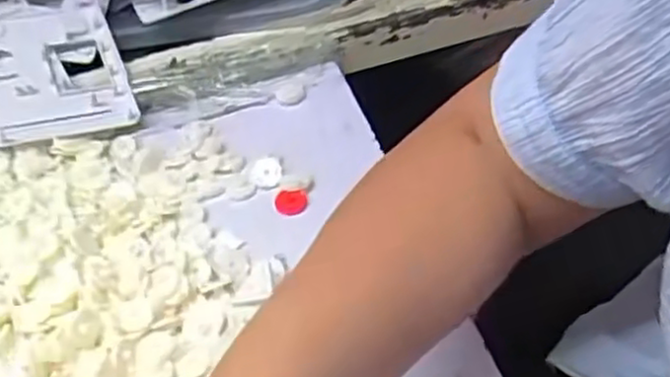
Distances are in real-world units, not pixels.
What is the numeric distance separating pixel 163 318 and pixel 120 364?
0.043 meters

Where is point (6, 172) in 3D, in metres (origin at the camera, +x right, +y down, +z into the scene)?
(-0.258, -0.013, 0.541)

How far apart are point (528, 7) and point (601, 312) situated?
1.014ft

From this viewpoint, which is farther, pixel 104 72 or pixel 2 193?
pixel 104 72

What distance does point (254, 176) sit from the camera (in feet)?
1.773

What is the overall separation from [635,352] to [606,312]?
0.216ft

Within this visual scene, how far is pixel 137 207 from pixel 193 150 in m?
0.074

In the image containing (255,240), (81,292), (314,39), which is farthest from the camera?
(314,39)

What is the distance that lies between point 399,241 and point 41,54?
0.431 meters

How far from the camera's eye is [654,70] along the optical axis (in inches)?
11.16

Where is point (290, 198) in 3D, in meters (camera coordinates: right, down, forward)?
(-0.034, 0.008, 0.524)

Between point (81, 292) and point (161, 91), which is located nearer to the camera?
point (81, 292)

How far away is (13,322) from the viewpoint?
42.2cm

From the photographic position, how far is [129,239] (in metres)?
0.495

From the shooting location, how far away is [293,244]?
50.1cm

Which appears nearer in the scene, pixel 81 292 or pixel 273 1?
pixel 81 292

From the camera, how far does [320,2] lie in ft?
2.133

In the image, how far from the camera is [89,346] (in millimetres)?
429

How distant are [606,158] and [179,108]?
0.394 m

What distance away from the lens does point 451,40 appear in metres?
0.689

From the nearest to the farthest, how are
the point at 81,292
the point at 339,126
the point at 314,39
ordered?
the point at 81,292 → the point at 339,126 → the point at 314,39

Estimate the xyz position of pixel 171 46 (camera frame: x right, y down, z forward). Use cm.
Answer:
(-15.2, -13.0, 65.7)

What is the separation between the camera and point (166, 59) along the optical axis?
644 millimetres
